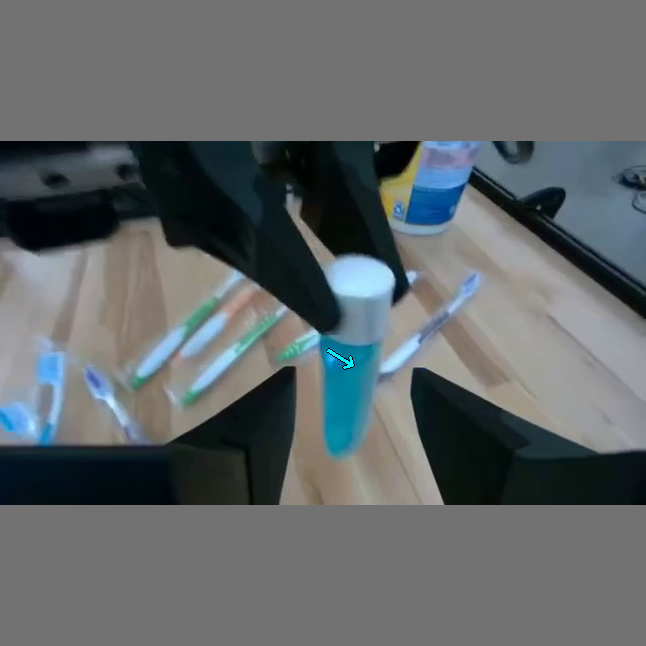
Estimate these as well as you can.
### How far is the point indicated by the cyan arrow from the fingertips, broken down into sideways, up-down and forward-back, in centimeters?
0.0 cm left, 0.3 cm up and 0.4 cm forward

